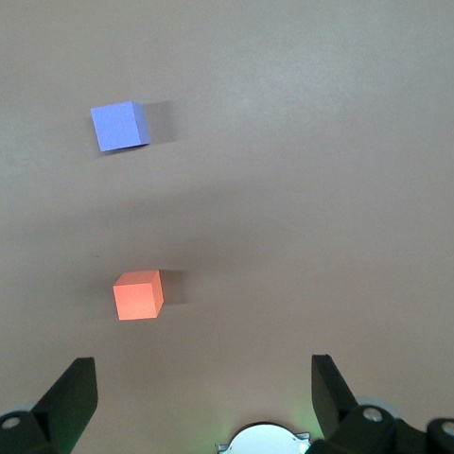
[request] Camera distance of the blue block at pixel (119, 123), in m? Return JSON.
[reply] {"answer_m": 0.508}
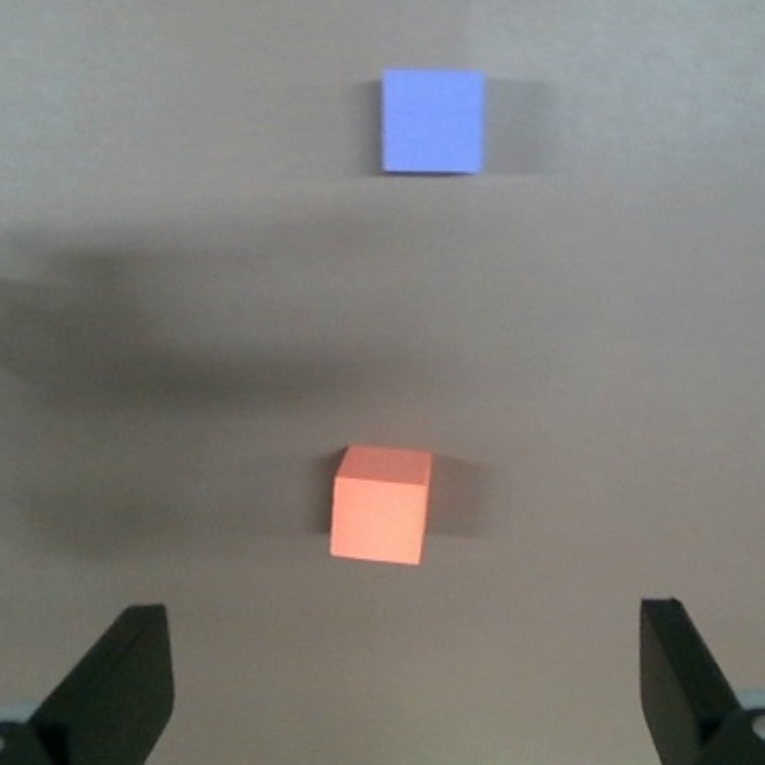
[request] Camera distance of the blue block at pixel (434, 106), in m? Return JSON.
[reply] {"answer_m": 0.476}
